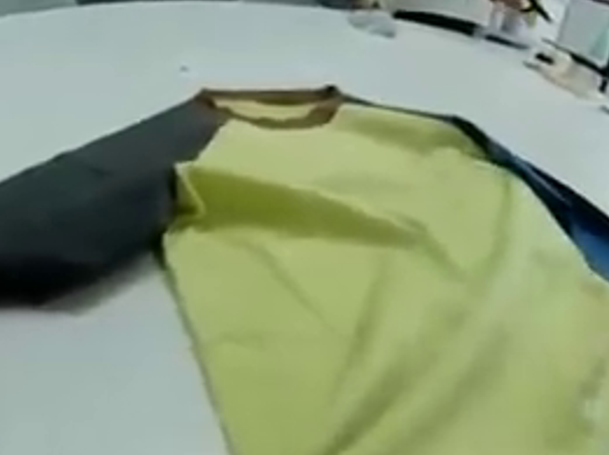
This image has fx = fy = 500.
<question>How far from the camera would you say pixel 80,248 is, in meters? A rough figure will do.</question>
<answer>It's 0.20 m away.</answer>
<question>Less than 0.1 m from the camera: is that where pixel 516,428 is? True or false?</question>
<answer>False</answer>
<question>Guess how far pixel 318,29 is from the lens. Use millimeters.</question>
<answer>Its depth is about 913 mm.</answer>
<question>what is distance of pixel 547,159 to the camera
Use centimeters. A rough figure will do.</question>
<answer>I'd say 54 cm.</answer>
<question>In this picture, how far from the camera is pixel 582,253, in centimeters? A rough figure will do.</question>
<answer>Close to 33 cm.</answer>
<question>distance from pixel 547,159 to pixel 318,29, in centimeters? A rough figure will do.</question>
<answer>The distance is about 54 cm.</answer>
